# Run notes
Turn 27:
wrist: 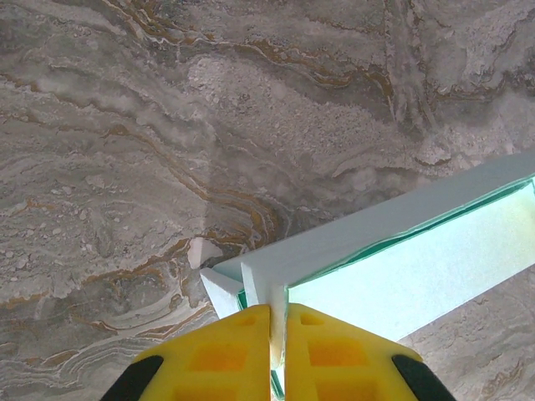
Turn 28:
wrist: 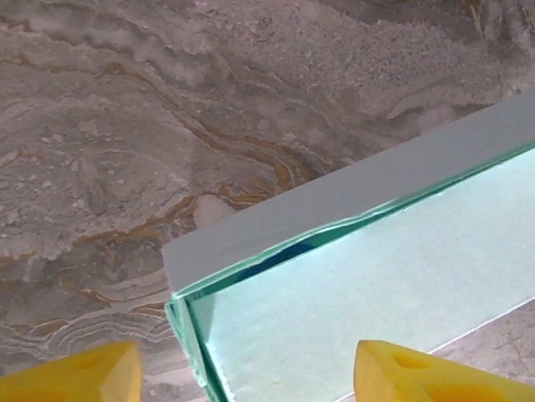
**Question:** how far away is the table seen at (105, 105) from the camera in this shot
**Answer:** approximately 21.7 centimetres

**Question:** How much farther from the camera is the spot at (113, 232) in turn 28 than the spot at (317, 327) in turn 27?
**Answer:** 13.2 centimetres

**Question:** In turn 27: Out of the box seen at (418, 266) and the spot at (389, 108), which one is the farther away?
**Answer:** the spot at (389, 108)

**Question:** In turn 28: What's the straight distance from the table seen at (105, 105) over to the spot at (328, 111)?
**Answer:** approximately 11.8 centimetres

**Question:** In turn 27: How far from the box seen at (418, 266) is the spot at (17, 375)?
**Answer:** approximately 20.5 centimetres

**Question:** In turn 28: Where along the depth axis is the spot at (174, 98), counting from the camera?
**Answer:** approximately 22.4 centimetres

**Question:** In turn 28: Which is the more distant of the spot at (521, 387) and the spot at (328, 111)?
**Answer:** the spot at (328, 111)

